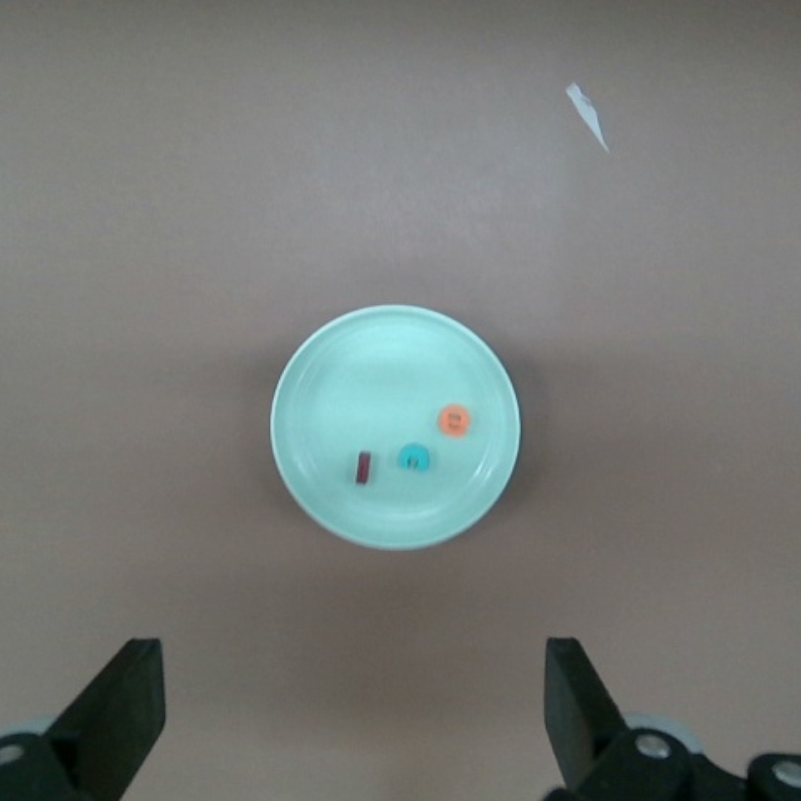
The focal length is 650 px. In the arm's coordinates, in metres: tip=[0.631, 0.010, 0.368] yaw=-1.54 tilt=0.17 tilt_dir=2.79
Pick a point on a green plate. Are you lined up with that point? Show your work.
Green plate: pixel (364, 387)
Spot straight below the gripper: (413, 373)
Error right in the image ~ -0.039 m
Error up in the image ~ -0.012 m
Image right, in the arm's axes = (cos(yaw), sin(yaw)) = (cos(-1.54), sin(-1.54)) = (0.031, -1.000)
Image up, in the arm's axes = (-sin(yaw), cos(yaw)) = (1.000, 0.031)
Move = error right * image right + error up * image up = -0.039 * (0.031, -1.000) + (-0.012) * (1.000, 0.031) = (-0.013, 0.039) m
New position = tip + move = (0.631, 0.010) + (-0.013, 0.039) = (0.618, 0.049) m
Length of the move = sqrt((-0.013)**2 + 0.039**2) = 0.041 m
Lined up (within 0.02 m)? 0.041 >= 0.02, so no
